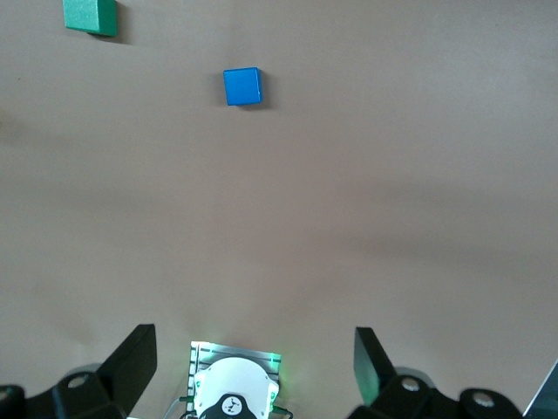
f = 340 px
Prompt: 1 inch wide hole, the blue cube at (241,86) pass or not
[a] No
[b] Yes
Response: a

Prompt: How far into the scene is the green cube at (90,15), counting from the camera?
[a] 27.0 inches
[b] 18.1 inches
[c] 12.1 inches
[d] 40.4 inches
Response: b

